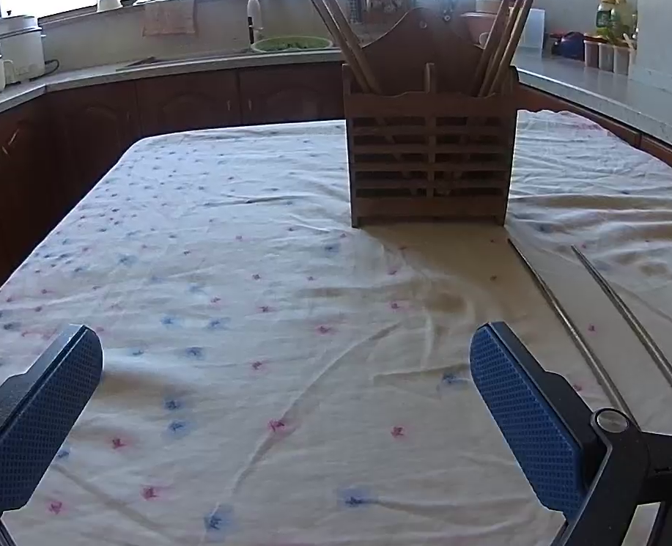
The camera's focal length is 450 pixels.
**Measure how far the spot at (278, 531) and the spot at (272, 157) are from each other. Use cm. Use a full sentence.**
The segment joining the spot at (278, 531) and the spot at (272, 157) has a length of 47 centimetres.

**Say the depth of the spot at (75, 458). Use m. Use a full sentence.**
The depth of the spot at (75, 458) is 0.18 metres.

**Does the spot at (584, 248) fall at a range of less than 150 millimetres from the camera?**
no

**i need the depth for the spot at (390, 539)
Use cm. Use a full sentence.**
The range from the camera to the spot at (390, 539) is 16 centimetres.

